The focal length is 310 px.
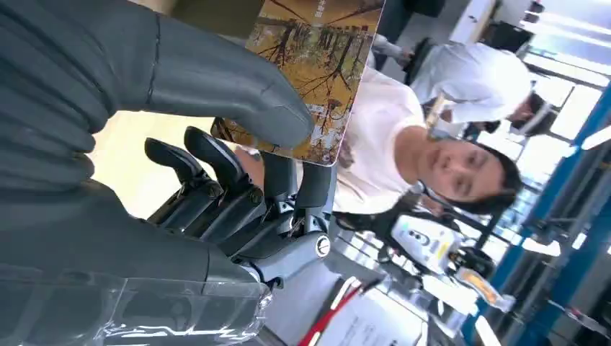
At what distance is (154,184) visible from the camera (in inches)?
18.24
